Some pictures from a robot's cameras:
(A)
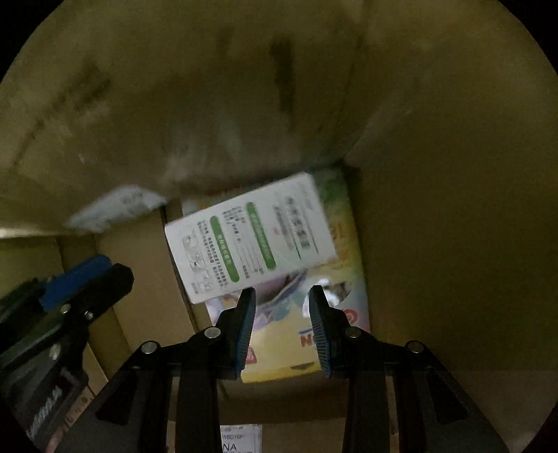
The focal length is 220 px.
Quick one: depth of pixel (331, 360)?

7.6 centimeters

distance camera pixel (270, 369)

16.5 centimeters

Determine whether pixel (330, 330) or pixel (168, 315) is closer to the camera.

pixel (330, 330)

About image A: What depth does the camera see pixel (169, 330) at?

17.9 centimeters

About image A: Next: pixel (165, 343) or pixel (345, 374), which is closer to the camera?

pixel (345, 374)

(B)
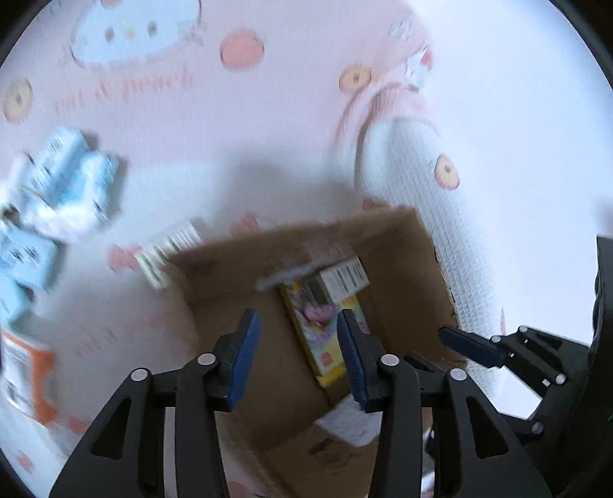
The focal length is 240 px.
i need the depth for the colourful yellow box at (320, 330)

33.5 centimeters

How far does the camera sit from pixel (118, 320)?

22.1 centimeters

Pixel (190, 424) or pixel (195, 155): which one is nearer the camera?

pixel (190, 424)

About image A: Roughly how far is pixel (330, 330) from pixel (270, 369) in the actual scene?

11.0 centimeters

